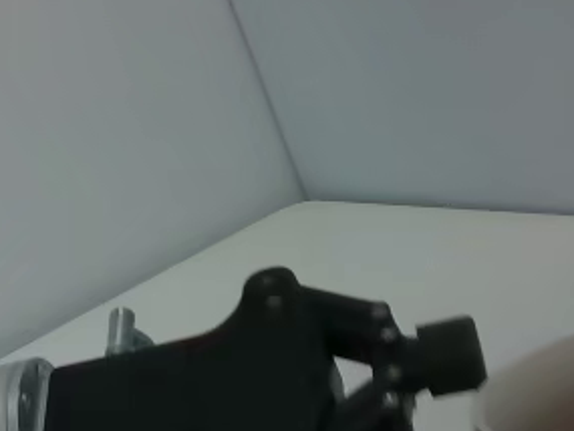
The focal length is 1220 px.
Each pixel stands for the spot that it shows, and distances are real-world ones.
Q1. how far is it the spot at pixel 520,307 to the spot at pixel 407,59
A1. 0.226 metres.

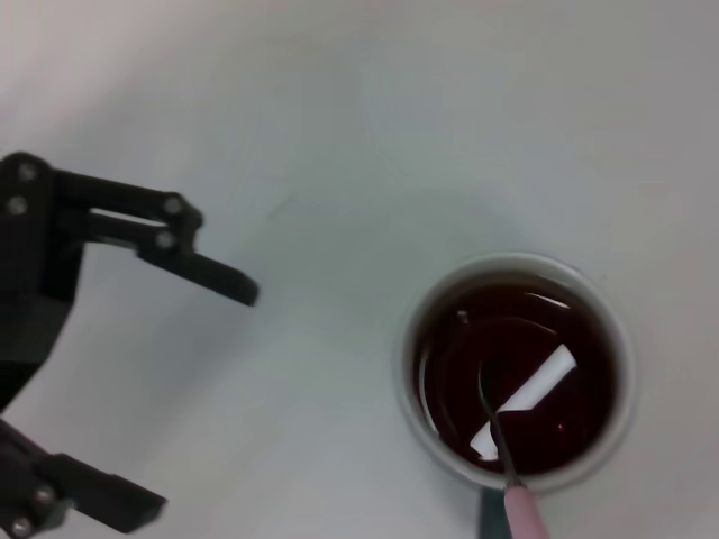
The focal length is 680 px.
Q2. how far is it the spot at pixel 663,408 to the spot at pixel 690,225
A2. 0.083 metres.

